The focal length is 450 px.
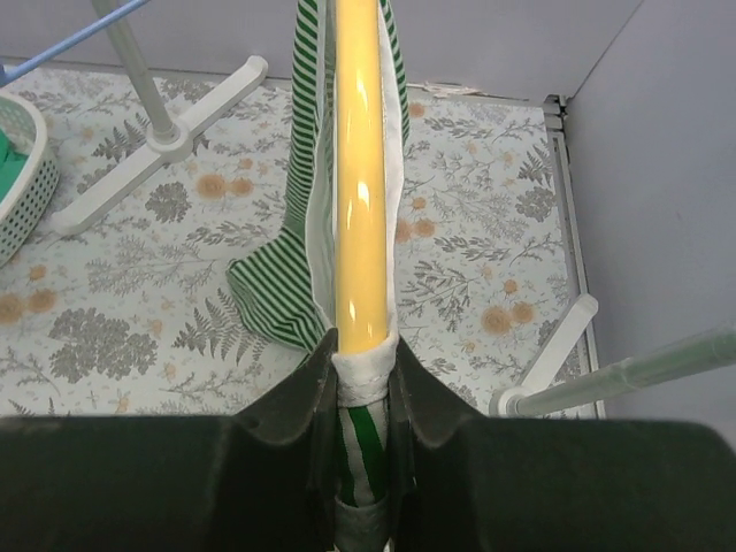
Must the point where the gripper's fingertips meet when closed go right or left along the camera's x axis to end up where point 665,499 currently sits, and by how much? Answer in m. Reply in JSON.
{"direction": "right", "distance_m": 0.021}

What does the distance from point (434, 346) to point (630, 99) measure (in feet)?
1.39

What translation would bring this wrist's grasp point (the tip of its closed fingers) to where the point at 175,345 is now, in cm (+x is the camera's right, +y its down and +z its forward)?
(-23.3, 5.9, 39.7)

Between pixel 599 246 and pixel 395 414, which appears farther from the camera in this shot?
pixel 599 246

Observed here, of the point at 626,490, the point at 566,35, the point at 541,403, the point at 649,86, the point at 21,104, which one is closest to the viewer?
the point at 626,490

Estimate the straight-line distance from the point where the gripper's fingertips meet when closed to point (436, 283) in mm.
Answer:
470

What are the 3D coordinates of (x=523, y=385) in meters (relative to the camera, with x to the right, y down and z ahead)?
(0.191, 0.129, 0.554)

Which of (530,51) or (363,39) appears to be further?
(530,51)

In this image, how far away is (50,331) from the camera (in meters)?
0.54

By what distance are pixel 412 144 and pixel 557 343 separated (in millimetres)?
350

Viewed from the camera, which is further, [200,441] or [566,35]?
[566,35]

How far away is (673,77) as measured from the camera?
526 mm

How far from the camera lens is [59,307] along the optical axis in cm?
54.6

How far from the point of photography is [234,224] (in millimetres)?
606

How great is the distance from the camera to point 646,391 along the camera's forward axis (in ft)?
1.77

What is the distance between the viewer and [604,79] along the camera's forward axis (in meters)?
0.66

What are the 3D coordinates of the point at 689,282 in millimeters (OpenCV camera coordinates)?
(349, 1, 486)

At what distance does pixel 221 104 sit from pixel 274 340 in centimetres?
35.3

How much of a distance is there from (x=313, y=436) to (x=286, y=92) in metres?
0.70

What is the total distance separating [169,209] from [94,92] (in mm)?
228

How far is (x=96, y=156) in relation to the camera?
618mm

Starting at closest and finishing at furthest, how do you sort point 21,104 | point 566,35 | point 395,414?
point 395,414 → point 21,104 → point 566,35

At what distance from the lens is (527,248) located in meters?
0.64

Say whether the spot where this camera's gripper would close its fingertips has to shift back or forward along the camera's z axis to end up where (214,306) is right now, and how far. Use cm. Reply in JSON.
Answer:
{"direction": "forward", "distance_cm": 41.8}

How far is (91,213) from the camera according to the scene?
571 millimetres

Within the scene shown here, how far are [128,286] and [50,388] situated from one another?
14.2 cm

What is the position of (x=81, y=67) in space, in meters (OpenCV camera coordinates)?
(-0.429, -0.319, 0.666)
